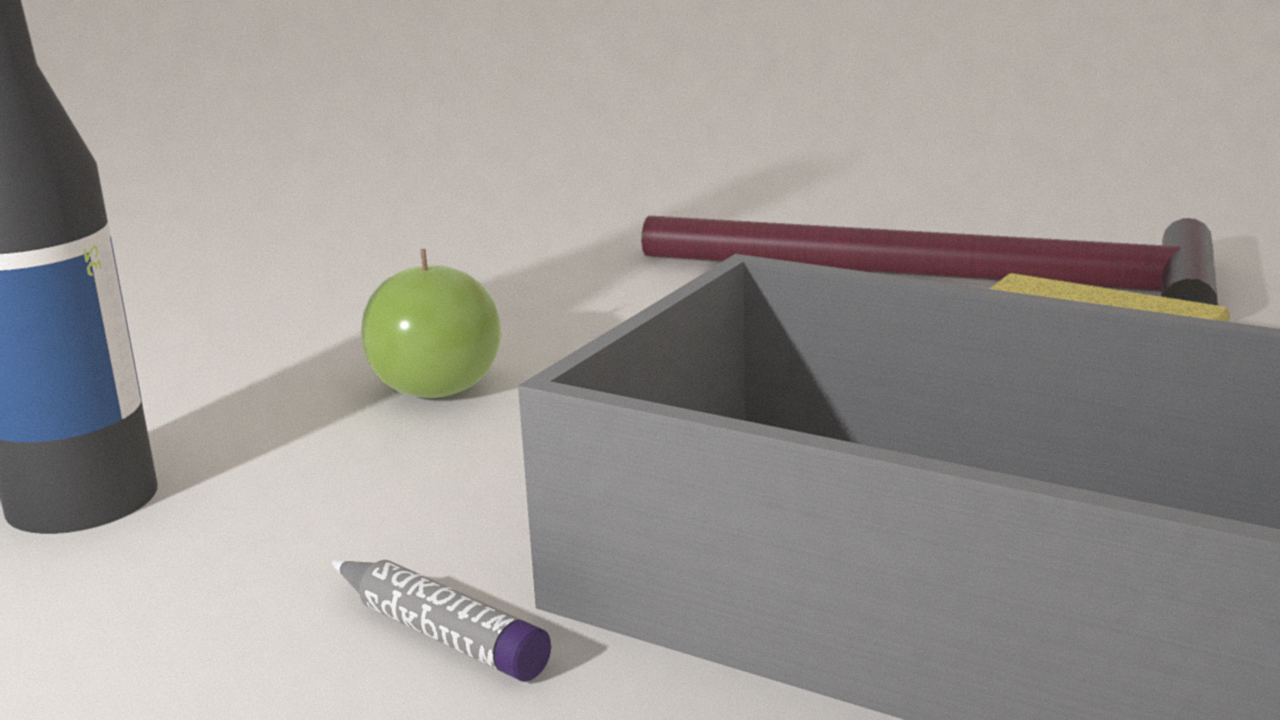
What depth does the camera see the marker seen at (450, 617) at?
Around 452 millimeters.
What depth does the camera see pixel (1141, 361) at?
Around 491 millimeters.
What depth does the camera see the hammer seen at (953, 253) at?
Around 774 millimeters.
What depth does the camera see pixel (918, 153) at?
Around 1064 millimeters.
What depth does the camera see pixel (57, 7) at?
Around 2149 millimeters.
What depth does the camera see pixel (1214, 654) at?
Around 358 millimeters.
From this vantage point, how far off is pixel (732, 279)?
The camera is 557 millimeters from pixel (732, 279).
